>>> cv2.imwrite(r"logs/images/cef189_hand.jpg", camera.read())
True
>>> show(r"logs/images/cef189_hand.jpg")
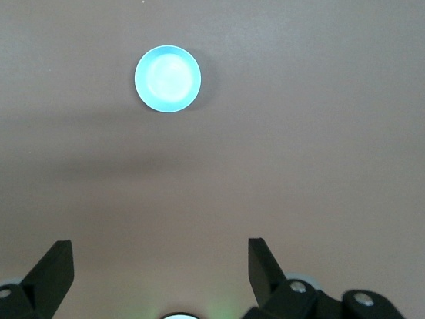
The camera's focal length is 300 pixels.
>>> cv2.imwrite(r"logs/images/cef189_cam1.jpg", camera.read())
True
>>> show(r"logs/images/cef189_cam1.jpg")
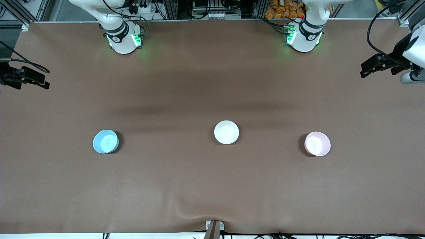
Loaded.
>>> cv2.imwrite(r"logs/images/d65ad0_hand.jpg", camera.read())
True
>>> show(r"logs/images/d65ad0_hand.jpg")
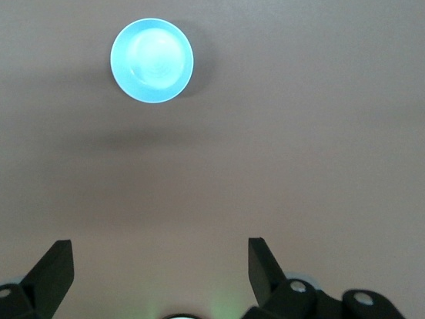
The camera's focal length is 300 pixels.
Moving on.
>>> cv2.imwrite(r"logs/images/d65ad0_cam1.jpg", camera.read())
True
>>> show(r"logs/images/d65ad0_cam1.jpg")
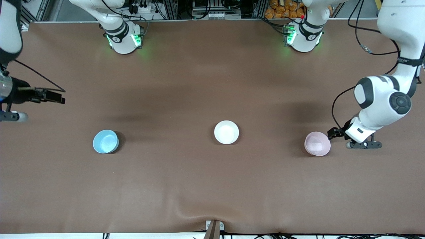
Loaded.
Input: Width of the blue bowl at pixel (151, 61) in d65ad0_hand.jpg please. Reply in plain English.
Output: Roughly 0.122 meters.
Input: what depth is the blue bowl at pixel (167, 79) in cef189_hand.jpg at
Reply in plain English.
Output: Approximately 0.578 meters.
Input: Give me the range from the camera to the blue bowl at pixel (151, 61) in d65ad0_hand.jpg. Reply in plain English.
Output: Its depth is about 0.468 meters.
